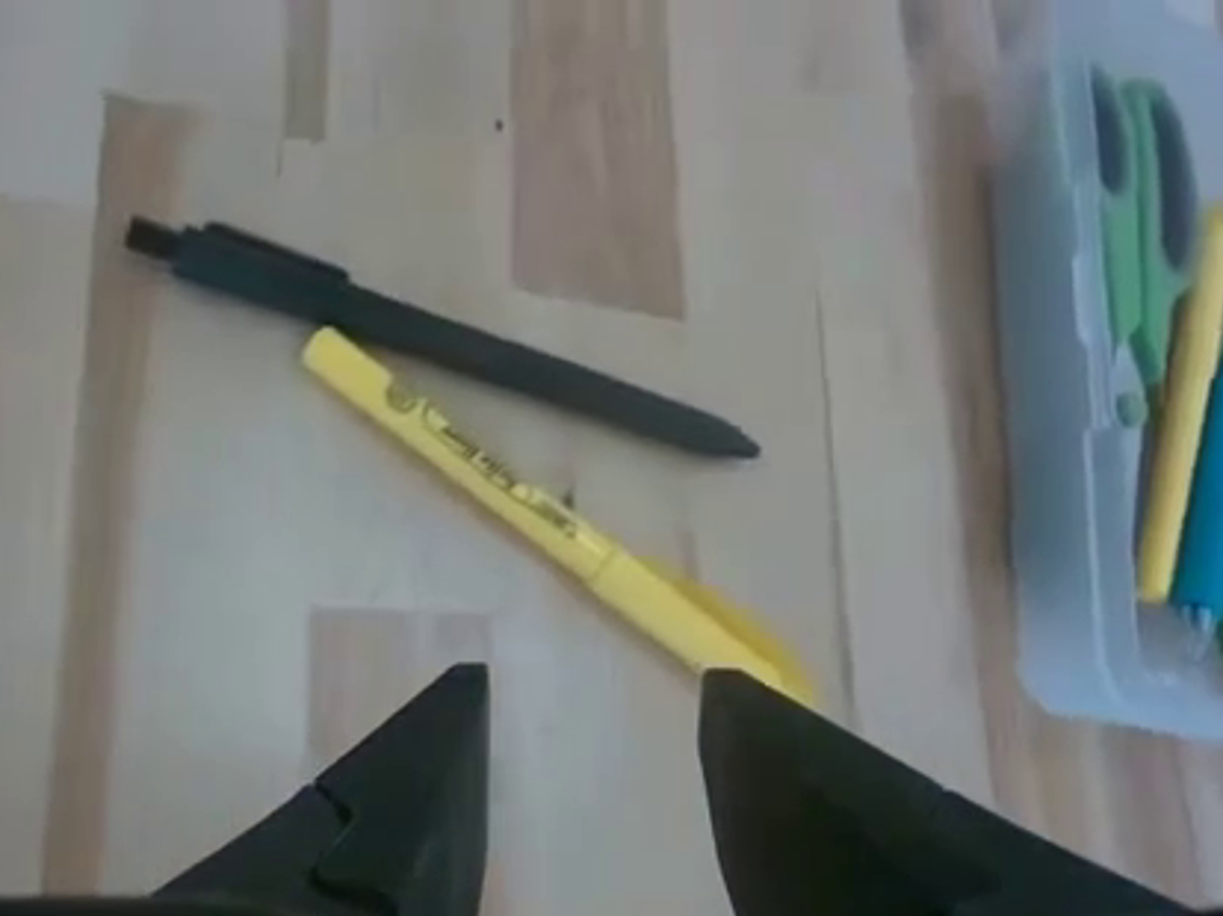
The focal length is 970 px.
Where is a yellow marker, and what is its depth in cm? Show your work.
Pixel: (677, 616)
Opposite edges: (306, 352), (809, 705)
Size in pixels = √((809 - 306)² + (705 - 352)²) = 615 px
Actual size ≈ 13.6 cm
Depth = focal length × actual size / size in pixels = 970 × 13.6 / 615 = 21.5 cm
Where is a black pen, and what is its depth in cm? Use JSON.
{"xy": [220, 255], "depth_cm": 18.5}
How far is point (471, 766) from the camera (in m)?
0.085
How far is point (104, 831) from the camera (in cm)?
16.3
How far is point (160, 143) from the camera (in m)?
0.192
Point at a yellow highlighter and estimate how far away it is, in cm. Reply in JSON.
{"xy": [1197, 338], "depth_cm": 28.8}
